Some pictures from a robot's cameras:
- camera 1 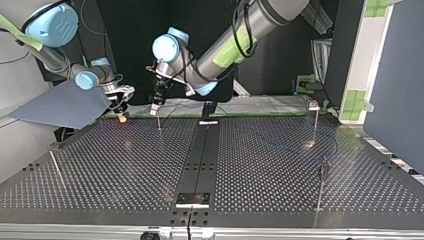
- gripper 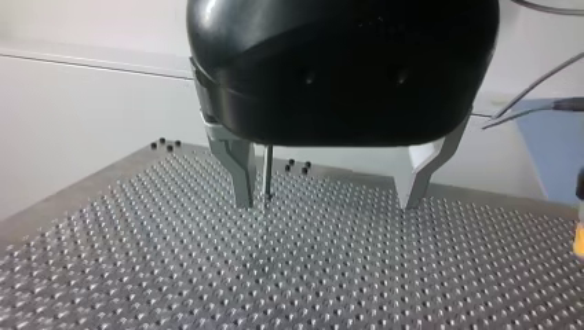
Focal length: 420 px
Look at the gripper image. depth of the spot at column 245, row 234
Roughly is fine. about 19 inches
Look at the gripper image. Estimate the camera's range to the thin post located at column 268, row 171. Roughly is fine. about 22 inches
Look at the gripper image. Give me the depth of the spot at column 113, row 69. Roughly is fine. about 49 inches
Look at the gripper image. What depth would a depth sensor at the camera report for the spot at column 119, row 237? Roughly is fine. about 18 inches
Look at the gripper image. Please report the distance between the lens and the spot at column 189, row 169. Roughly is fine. about 26 inches
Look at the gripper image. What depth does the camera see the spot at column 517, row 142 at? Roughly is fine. about 43 inches
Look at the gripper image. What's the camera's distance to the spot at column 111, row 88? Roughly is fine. about 50 inches
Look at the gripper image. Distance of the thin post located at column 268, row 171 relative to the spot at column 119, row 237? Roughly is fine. about 8 inches
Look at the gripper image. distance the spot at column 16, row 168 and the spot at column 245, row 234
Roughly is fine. about 53 inches
